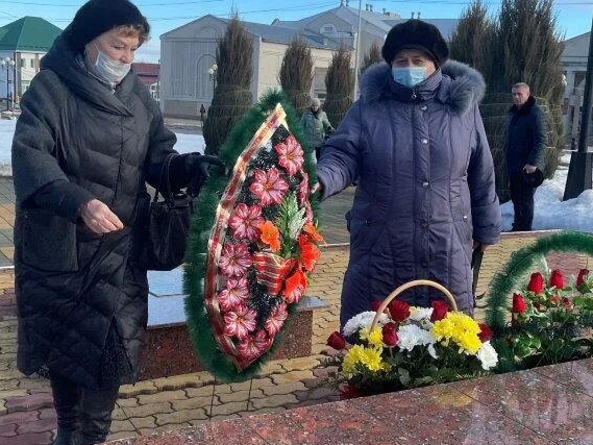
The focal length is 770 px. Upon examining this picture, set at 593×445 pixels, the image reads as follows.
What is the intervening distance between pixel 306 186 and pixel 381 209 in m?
0.51

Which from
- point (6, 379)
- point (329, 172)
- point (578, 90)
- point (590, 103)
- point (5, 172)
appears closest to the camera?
point (329, 172)

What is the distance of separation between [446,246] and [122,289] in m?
1.40

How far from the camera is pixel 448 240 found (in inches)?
130

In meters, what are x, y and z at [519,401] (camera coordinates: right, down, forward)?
(0.79, 0.64, 2.78)

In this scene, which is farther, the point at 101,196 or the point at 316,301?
the point at 316,301

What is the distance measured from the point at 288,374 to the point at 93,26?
8.39 feet

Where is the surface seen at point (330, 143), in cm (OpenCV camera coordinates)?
(14, -34, 325)

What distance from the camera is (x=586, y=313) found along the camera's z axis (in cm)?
353

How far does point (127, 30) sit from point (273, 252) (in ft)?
3.08

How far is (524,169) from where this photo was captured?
8.11 metres

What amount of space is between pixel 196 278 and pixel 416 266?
42.7 inches

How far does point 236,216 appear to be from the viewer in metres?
2.67

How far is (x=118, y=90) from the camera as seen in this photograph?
272 cm

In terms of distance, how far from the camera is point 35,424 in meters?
3.63

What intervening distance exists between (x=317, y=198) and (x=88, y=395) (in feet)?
3.71

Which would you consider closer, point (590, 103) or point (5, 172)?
point (590, 103)

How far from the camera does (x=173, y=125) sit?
31.8 metres

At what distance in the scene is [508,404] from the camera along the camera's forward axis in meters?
2.74

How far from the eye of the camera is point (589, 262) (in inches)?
233

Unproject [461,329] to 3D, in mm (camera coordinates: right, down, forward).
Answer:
(629, 410, 2966)

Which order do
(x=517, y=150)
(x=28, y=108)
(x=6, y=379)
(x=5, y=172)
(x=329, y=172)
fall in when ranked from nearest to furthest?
(x=28, y=108) < (x=329, y=172) < (x=6, y=379) < (x=517, y=150) < (x=5, y=172)

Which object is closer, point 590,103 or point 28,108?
point 28,108
